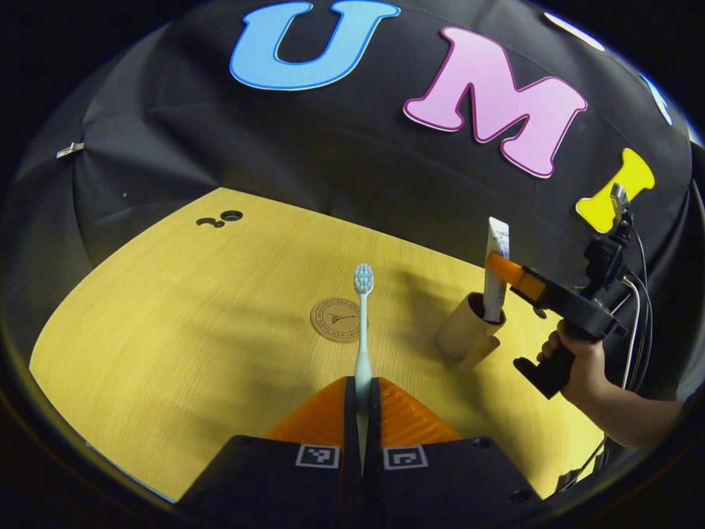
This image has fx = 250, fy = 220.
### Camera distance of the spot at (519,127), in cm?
34.5

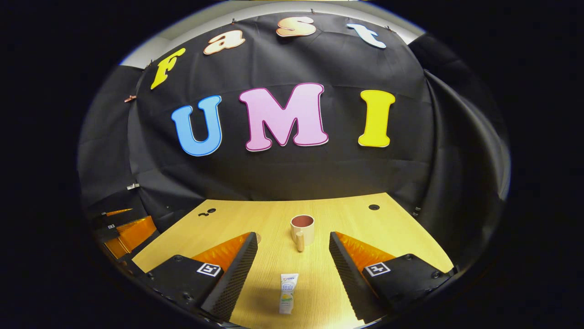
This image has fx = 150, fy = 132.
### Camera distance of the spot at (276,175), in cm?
69.1

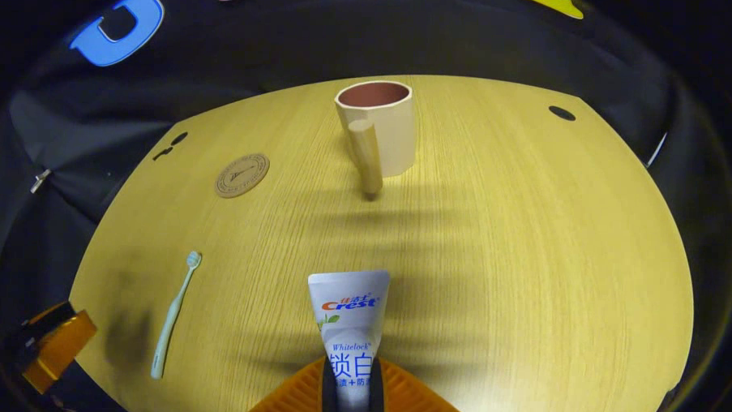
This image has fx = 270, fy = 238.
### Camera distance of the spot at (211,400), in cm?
14.4

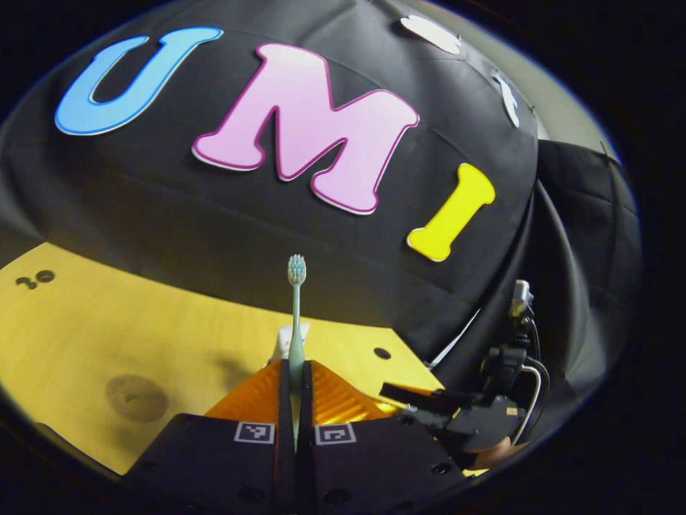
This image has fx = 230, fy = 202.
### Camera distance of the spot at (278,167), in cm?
35.0

